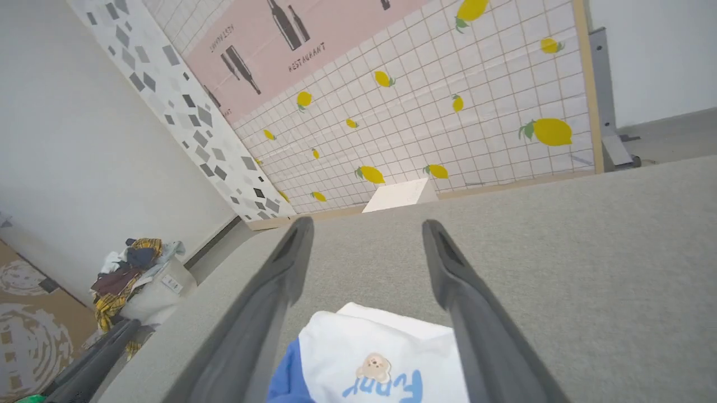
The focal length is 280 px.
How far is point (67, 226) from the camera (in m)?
1.398
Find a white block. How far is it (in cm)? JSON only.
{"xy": [411, 192], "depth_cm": 95.0}
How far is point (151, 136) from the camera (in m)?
1.730
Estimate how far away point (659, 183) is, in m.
0.259
